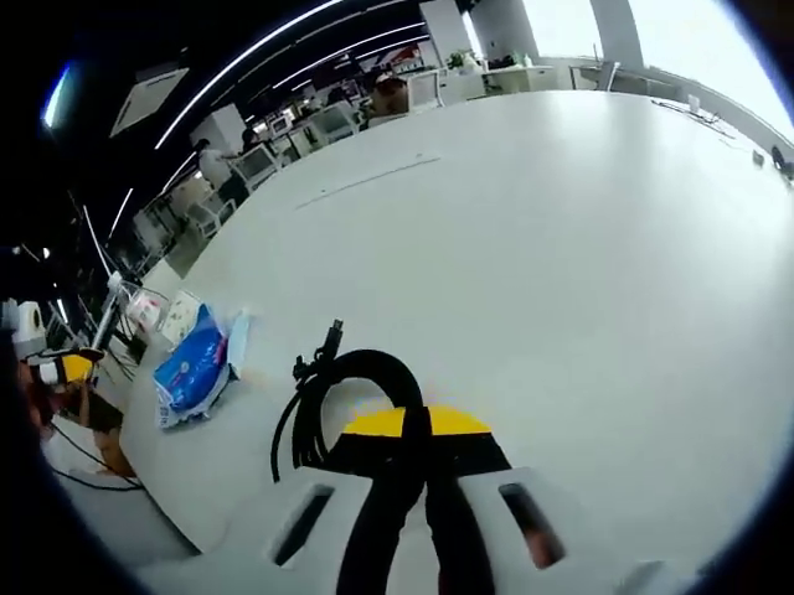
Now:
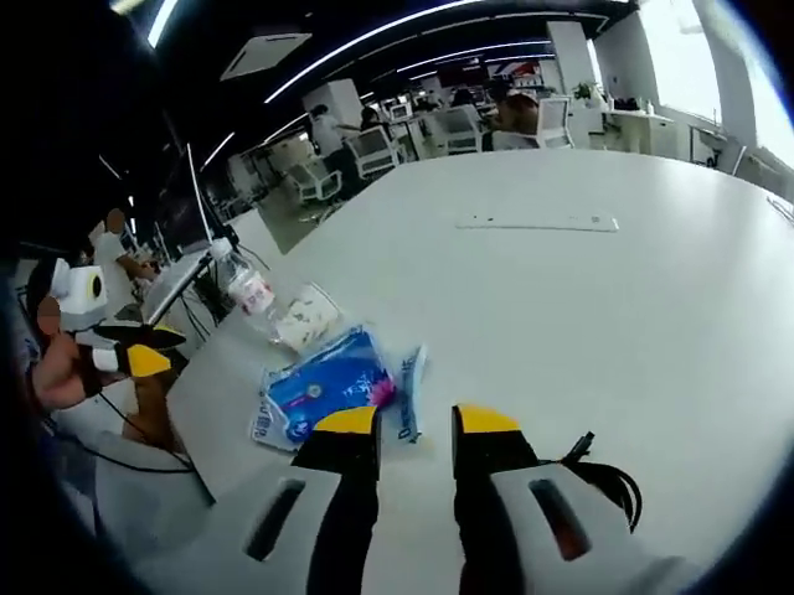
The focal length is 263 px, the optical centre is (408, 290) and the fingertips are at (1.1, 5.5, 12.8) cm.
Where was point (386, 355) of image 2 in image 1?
[226, 321]
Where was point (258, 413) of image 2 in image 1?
[159, 404]
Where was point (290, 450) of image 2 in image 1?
[177, 422]
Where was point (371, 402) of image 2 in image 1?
[215, 359]
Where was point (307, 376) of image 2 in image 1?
[178, 356]
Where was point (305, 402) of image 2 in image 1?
[181, 379]
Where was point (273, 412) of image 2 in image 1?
[162, 394]
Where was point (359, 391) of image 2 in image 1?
[209, 355]
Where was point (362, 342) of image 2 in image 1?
[204, 315]
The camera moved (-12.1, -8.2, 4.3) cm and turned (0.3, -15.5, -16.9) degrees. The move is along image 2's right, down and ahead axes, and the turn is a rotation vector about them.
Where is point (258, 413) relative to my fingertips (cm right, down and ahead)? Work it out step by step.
Match in image 1: (159, 404)
Lens distortion: too large to triangulate
Depth by eye ≈ 24.5 cm
Right of the camera ≈ -17.4 cm
Down from the camera ≈ 14.3 cm
Offset = (right, down, depth) − fingertips = (-17.4, 14.3, 24.5) − (1.1, 5.5, 12.8) = (-18.5, 8.8, 11.7) cm
Between the fingers? no
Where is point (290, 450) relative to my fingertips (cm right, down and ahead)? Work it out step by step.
Match in image 1: (177, 422)
Lens distortion: too large to triangulate
Depth by eye ≈ 21.0 cm
Right of the camera ≈ -11.9 cm
Down from the camera ≈ 16.2 cm
Offset = (right, down, depth) − fingertips = (-11.9, 16.2, 21.0) − (1.1, 5.5, 12.8) = (-13.0, 10.7, 8.2) cm
Between the fingers? no
